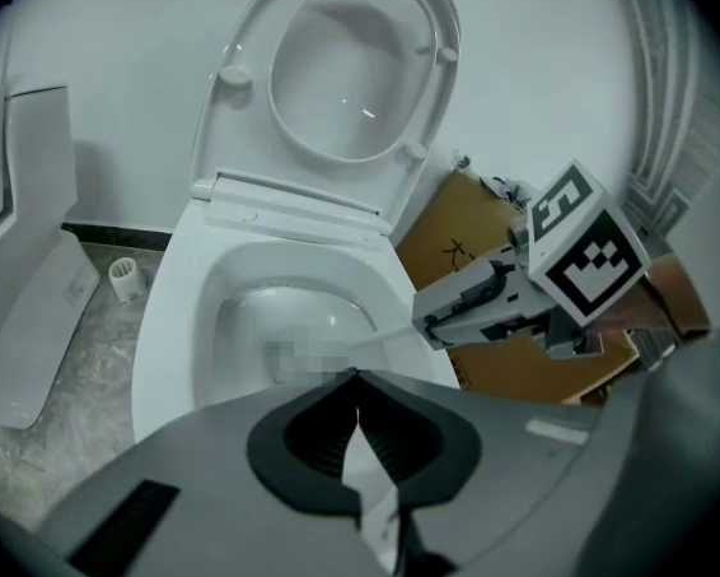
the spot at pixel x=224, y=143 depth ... 18.9 centimeters.
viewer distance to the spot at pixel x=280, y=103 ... 20.0 centimeters.
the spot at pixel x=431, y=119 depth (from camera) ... 26.5 centimeters.
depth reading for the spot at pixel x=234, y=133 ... 18.5 centimeters.
